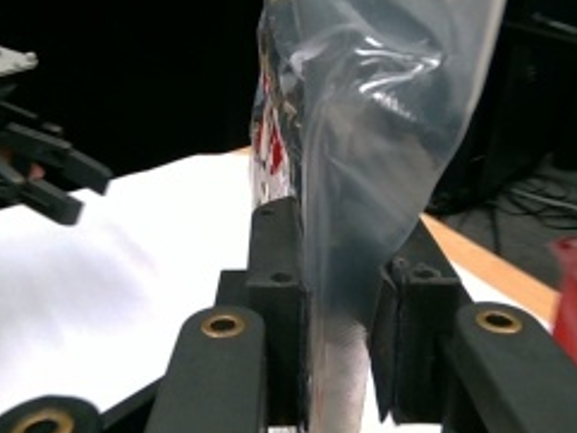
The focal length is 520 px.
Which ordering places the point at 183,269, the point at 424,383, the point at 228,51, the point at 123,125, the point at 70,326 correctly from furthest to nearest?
1. the point at 228,51
2. the point at 123,125
3. the point at 183,269
4. the point at 70,326
5. the point at 424,383

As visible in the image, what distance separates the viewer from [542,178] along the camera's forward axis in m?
2.14

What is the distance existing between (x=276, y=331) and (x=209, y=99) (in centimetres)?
141.3

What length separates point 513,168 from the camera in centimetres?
198.5

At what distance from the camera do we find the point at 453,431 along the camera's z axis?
0.07m

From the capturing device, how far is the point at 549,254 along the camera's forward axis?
5.674 ft

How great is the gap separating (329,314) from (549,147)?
92.79 inches

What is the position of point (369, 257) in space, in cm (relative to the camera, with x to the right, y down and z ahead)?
(1.3, 0.6, 8.2)

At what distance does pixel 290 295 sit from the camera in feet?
0.26

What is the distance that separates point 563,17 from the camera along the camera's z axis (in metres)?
1.73

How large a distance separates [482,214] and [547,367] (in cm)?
197.9

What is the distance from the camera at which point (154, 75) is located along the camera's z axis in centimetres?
129.5

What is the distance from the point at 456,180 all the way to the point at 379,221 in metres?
1.85

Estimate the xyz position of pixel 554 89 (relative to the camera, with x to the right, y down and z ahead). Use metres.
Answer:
(0.965, -0.461, 1.874)

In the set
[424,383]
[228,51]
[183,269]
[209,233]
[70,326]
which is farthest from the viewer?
[228,51]

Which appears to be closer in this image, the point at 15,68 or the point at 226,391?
the point at 226,391

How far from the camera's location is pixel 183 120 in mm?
1408

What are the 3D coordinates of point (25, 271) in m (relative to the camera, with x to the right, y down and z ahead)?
(-0.270, 0.056, 0.532)

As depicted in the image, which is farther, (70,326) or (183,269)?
(183,269)

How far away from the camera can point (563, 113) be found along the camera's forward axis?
6.828 ft

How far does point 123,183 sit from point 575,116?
1973 mm

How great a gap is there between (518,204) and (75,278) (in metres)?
1.82

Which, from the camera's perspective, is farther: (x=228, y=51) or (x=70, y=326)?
(x=228, y=51)
